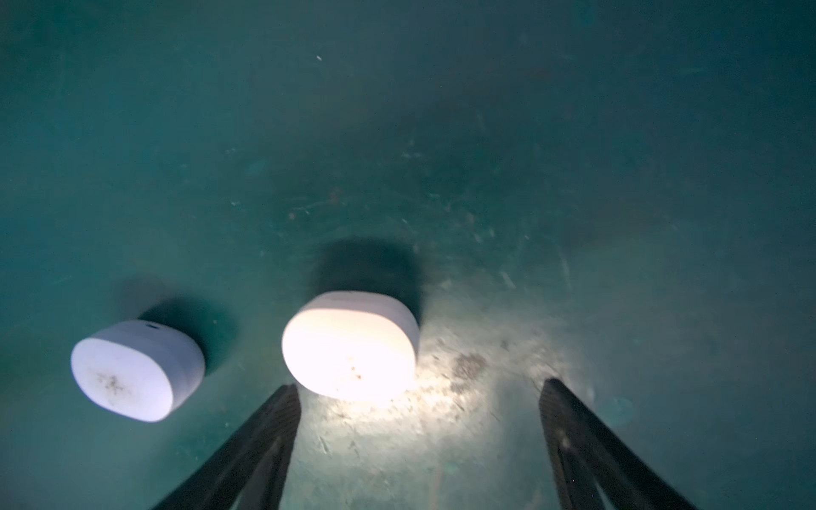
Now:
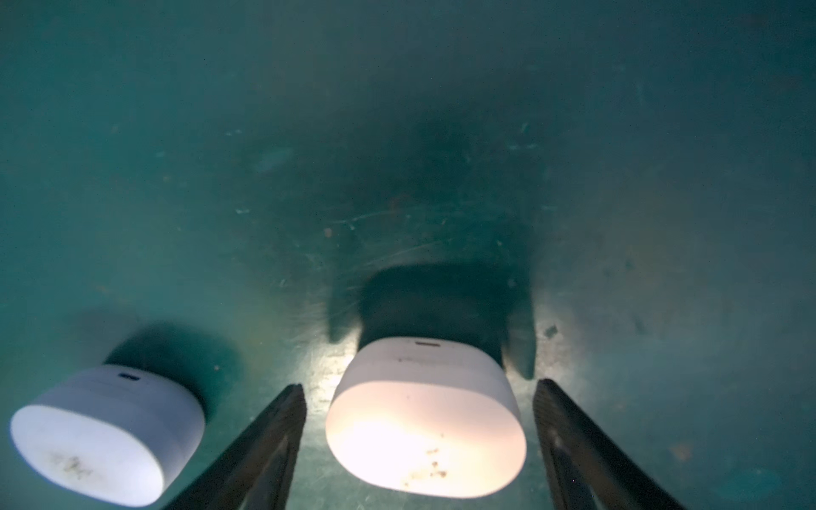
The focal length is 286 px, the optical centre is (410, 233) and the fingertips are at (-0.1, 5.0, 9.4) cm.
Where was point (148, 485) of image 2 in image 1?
[162, 399]
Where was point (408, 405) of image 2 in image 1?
[335, 325]
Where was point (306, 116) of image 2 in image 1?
[276, 138]
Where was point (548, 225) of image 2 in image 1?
[435, 208]
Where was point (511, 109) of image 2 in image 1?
[403, 130]
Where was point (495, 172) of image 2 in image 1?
[397, 172]
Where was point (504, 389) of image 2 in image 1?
[406, 320]
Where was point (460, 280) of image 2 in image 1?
[381, 248]
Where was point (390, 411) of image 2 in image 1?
[323, 329]
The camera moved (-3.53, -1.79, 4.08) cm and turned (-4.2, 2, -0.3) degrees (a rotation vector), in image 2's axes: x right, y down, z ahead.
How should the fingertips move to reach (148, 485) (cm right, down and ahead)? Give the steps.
Match in image 1: (162, 399)
Lens distortion: small
Without the rotation = (162, 399) rotated by (4.2, -2, 0.3) degrees = (153, 375)
Parallax in y = 375 - 485 = -110 px
Pixels from centre = 375 - 233 = 142 px
Depth = (focal length * move down - pixels from centre * move ahead) / parallax = (286 * (-1.79) - 142 * 4.08) / (-110) = (-511.94 - 579.36) / (-110) = -1091.3 / (-110) = 9.9 cm
Right of the camera ≈ -9.1 cm
Down from the camera ≈ 8.2 cm
Offset = (right, down, depth) - fingertips = (-9.1, 8.2, 9.9) - (-0.1, 5.0, 9.4) = (-9.0, 3.2, 0.5) cm
Between the fingers? no
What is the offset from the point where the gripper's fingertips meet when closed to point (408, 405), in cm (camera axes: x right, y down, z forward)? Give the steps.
Match in image 1: (335, 325)
Lens distortion: small
Without the rotation = (335, 325) rotated by (4.2, -2, 0.3) degrees = (325, 303)
Parallax in y = 303 - 405 = -102 px
Pixels from centre = 303 - 233 = 70 px
Depth = (focal length * move down - pixels from centre * move ahead) / parallax = (286 * (-1.79) - 70 * 4.08) / (-102) = (-511.94 - 285.6) / (-102) = -797.54 / (-102) = 7.8 cm
Right of the camera ≈ 0.0 cm
Down from the camera ≈ 4.4 cm
Offset = (right, down, depth) - fingertips = (0.0, 4.4, 7.8) - (-0.1, 5.0, 9.4) = (0.1, -0.6, -1.6) cm
Between the fingers? maybe
